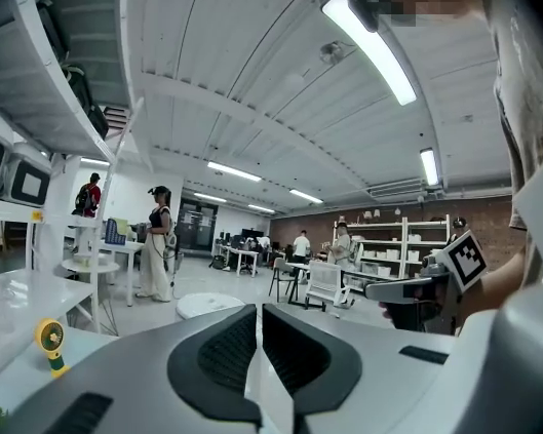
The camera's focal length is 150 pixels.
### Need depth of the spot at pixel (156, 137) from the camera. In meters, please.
2.711m

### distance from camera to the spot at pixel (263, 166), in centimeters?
381.3cm

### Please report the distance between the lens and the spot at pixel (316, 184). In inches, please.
172.4in

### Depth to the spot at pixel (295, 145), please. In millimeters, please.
2509mm

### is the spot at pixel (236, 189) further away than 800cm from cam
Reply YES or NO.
NO

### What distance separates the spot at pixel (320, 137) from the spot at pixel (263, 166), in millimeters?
1660mm

